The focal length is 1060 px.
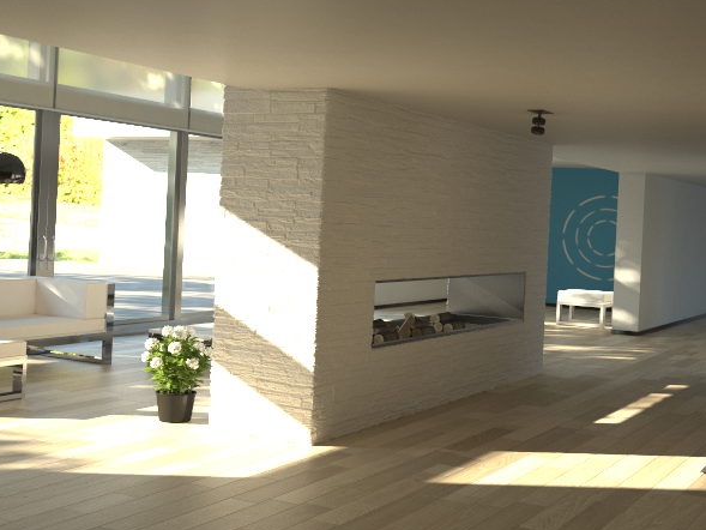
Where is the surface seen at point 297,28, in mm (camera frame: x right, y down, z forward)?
(-207, -889, 3966)

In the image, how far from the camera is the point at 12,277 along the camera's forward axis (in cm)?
854

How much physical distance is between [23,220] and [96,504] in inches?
208

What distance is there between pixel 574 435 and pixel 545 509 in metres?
1.75

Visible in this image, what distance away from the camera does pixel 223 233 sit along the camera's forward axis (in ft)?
20.1

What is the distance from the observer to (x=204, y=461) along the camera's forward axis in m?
5.39

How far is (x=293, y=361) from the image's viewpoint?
5889 millimetres

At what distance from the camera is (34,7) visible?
3828 millimetres

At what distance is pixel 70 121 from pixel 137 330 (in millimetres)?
2205

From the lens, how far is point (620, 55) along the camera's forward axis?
421 cm

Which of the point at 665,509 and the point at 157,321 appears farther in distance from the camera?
the point at 157,321

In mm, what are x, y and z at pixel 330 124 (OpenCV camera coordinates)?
(-124, -772, 5800)

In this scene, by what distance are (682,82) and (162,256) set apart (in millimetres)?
7059

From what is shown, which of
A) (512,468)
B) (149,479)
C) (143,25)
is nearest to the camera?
(143,25)

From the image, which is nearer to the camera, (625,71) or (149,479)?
(625,71)

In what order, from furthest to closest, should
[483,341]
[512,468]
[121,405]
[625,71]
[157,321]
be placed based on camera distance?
[157,321]
[483,341]
[121,405]
[512,468]
[625,71]

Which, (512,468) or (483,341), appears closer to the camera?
(512,468)

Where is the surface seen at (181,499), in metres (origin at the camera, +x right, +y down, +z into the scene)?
(-0.74, 1.01, 4.67)

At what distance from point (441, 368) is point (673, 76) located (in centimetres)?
312

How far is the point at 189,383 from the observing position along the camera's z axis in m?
6.35

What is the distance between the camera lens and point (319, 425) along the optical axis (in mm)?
5905

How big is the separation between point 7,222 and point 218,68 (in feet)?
15.1

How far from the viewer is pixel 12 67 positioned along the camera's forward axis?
9.01 m
